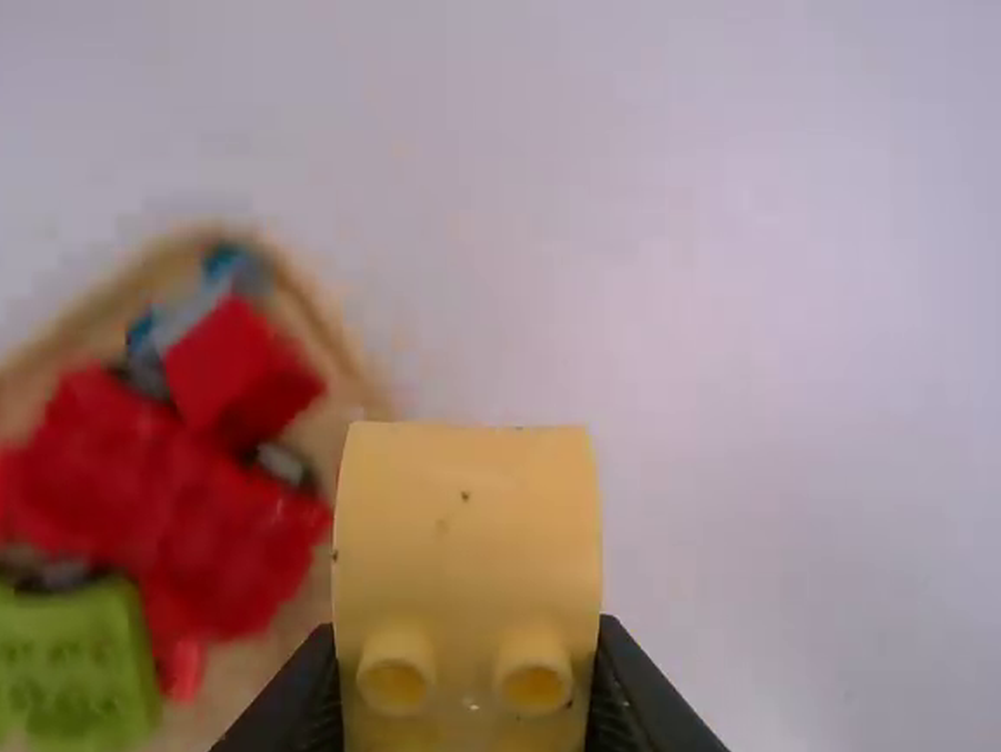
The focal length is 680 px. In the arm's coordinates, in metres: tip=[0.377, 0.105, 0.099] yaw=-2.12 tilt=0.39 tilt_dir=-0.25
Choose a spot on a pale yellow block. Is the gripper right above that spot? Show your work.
Pale yellow block: at (468, 564)
Where the gripper would land: (465, 659)
Error right in the image ≈ 0.002 m
Error up in the image ≈ 0.019 m
Image right, in the arm's axes = (cos(yaw), sin(yaw)) = (cos(-2.12), sin(-2.12)) = (-0.522, -0.853)
Image up, in the arm's axes = (-sin(yaw), cos(yaw)) = (0.853, -0.522)
Move = error right * image right + error up * image up = 0.002 * (-0.522, -0.853) + 0.019 * (0.853, -0.522) = (0.015, -0.012) m
Goal = tip + move = (0.377, 0.105) + (0.015, -0.012) = (0.392, 0.093) m
Distance to move = sqrt(0.015^2 + (-0.012)^2) = 0.019 m
Lined up (within 0.02 m)? 0.019 < 0.02, so yes
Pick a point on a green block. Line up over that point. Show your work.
Green block: at (75, 662)
Where the gripper would land: (465, 659)
Error right in the image ≈ -0.131 m
Error up in the image ≈ -0.050 m
Image right, in the arm's axes = (cos(yaw), sin(yaw)) = (cos(-2.12), sin(-2.12)) = (-0.522, -0.853)
Image up, in the arm's axes = (-sin(yaw), cos(yaw)) = (0.853, -0.522)
Move = error right * image right + error up * image up = -0.131 * (-0.522, -0.853) + (-0.050) * (0.853, -0.522) = (0.026, 0.138) m
Goal = tip + move = (0.377, 0.105) + (0.026, 0.138) = (0.403, 0.243) m
Distance to move = sqrt(0.026^2 + 0.138^2) = 0.140 m
Already lined up (within 0.02 m)? 0.140 >= 0.02, so no
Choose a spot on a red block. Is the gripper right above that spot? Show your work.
Red block: at (241, 382)
Where the gripper would land: (465, 659)
Error right in the image ≈ -0.075 m
Error up in the image ≈ 0.036 m
Image right, in the arm's axes = (cos(yaw), sin(yaw)) = (cos(-2.12), sin(-2.12)) = (-0.522, -0.853)
Image up, in the arm's axes = (-sin(yaw), cos(yaw)) = (0.853, -0.522)
Move = error right * image right + error up * image up = -0.075 * (-0.522, -0.853) + 0.036 * (0.853, -0.522) = (0.070, 0.045) m
Goal = tip + move = (0.377, 0.105) + (0.070, 0.045) = (0.447, 0.150) m
Distance to move = sqrt(0.070^2 + 0.045^2) = 0.083 m
Lined up (within 0.02 m)? 0.083 >= 0.02, so no
